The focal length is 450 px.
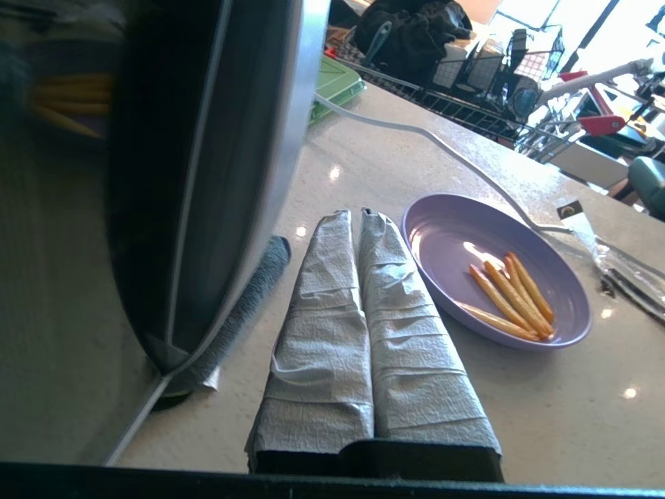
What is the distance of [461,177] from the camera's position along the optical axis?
1.982 feet

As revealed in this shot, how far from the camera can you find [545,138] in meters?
1.18

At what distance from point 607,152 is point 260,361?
2.58 m

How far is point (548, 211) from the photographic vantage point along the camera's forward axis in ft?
2.04

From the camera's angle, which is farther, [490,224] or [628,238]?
[628,238]

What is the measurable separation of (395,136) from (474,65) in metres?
0.65

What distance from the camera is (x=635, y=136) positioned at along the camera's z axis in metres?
2.27

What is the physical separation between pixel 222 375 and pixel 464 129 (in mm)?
609

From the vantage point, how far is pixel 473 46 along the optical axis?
1.15 metres

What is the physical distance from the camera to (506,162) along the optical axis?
700 millimetres

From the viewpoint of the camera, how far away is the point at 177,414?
0.25 m

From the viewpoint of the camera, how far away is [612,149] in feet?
7.69

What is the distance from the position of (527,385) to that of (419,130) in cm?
38.8

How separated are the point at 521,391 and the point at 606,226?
0.41m

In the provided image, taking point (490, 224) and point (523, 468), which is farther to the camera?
point (490, 224)

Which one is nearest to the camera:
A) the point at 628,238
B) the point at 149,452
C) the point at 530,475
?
the point at 149,452

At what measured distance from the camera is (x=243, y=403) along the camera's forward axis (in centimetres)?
26.4

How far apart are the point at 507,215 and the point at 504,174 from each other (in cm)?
18.5

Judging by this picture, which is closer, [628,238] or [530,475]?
[530,475]

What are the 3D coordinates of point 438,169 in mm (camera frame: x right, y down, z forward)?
(138, -106, 596)

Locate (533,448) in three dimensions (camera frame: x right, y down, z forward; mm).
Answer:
(141, 140, 320)

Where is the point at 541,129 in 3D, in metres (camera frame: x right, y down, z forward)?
(0.537, -0.309, 1.179)

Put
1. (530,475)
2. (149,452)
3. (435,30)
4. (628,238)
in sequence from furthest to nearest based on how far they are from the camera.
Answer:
(435,30) > (628,238) > (530,475) > (149,452)
